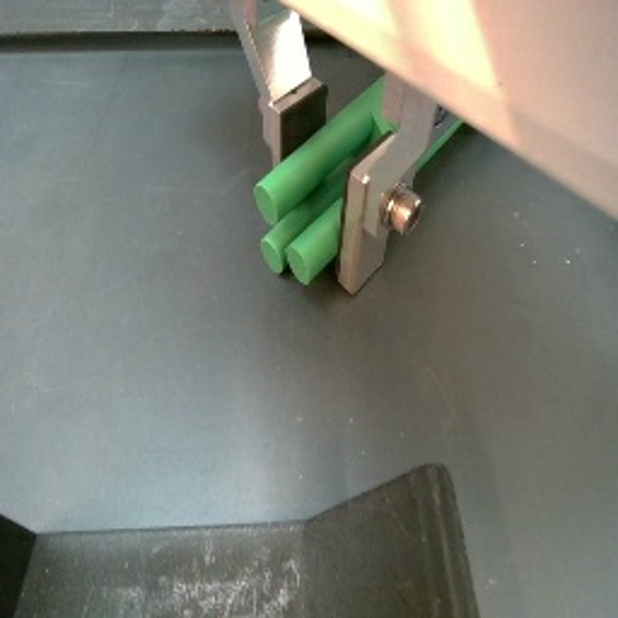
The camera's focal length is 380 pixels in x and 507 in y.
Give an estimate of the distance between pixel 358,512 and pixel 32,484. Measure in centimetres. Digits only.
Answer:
9.6
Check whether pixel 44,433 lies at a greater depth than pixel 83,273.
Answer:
no
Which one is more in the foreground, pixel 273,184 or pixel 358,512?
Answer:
pixel 358,512
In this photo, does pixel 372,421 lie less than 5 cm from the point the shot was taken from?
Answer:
no
